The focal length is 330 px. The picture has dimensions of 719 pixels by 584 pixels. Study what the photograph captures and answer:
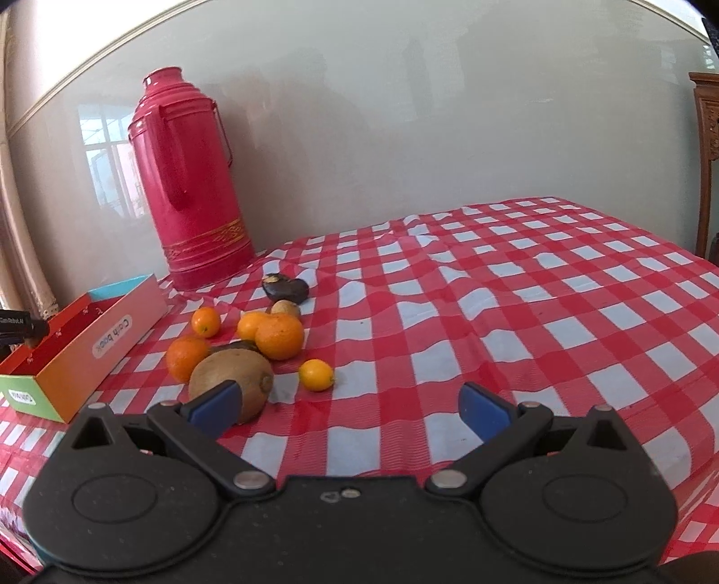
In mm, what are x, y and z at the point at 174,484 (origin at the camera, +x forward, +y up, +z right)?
(50, -34, -33)

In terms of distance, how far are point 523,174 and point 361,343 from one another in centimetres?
52.0

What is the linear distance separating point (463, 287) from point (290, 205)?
0.392 metres

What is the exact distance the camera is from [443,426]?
0.167 meters

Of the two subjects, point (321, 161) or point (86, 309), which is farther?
point (321, 161)

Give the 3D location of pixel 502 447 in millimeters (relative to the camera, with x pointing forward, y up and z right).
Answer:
(65, -32, 34)

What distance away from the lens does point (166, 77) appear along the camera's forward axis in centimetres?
37.0

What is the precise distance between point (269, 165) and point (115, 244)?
39.5 centimetres

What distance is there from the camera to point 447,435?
15.9cm

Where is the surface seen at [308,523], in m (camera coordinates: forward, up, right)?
(0.046, -0.036, -0.007)

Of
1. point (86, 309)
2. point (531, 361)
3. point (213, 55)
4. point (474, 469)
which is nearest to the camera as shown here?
point (474, 469)

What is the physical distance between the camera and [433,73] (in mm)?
476

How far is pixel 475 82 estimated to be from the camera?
0.480 meters

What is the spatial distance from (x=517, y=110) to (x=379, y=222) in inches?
13.98

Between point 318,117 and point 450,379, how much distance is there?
500 mm

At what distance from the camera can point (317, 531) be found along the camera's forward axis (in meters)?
0.044

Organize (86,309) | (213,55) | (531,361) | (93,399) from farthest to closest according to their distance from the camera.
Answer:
(213,55)
(86,309)
(93,399)
(531,361)

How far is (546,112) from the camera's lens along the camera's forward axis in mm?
494

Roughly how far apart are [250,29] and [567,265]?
62.7cm

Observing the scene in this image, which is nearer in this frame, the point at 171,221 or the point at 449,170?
the point at 171,221

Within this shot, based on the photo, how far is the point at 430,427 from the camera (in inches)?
6.61

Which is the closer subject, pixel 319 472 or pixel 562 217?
pixel 319 472

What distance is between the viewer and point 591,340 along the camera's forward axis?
19.1cm
